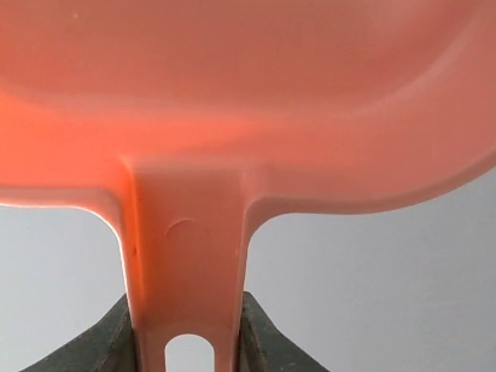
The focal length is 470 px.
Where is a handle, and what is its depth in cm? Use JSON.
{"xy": [185, 240], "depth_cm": 9.9}
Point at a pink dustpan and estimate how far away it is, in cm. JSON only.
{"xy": [192, 96], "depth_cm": 10.9}
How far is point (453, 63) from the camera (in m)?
0.105
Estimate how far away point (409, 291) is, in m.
0.331
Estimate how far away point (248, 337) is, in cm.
10.3
